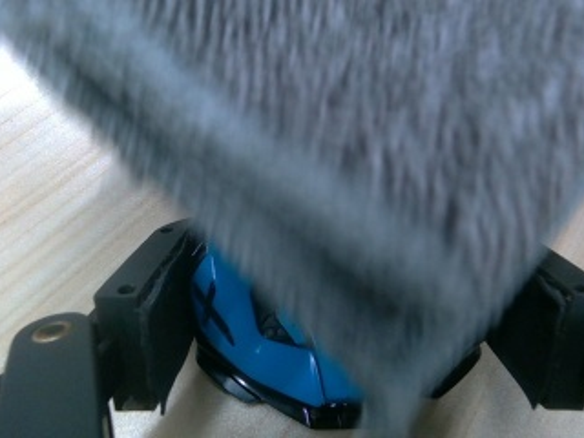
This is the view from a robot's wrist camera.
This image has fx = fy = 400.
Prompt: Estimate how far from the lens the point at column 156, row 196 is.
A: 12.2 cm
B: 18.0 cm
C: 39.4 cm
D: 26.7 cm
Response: A

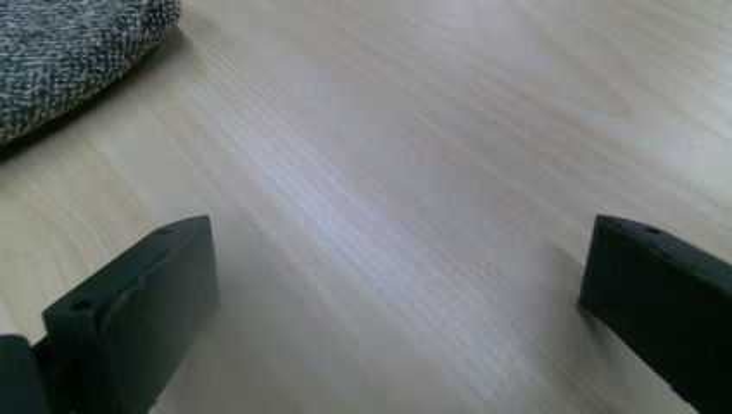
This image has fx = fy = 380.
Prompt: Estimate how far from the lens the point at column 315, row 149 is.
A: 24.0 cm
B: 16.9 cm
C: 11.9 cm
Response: C

